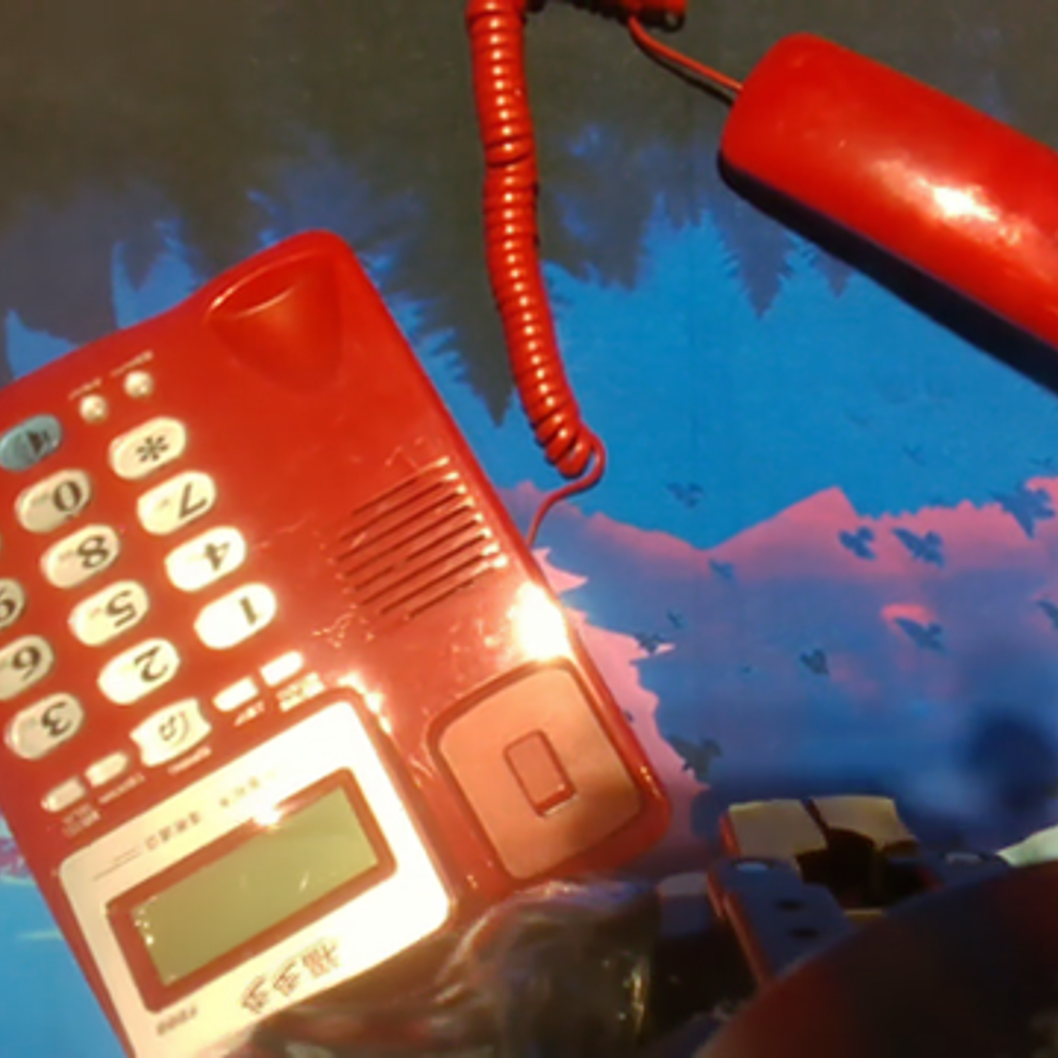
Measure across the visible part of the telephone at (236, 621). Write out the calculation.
Actual size ≈ 19.5 cm
Endpoints: (91, 346), (408, 946)
Size in the image = √((408 - 91)² + (946 - 346)²) = 679 px
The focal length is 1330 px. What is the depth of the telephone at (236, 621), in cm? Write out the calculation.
Distance from the camera = focal length × actual size / size in the image = 1330 × 19.5 / 679 = 38.2 cm
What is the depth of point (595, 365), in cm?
41.6
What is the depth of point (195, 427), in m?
0.383
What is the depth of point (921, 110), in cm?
38.1
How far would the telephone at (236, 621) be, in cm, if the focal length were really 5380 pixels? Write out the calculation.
Distance from the camera = focal length × actual size / size in the image = 5380 × 19.5 / 679 = 154.5 cm
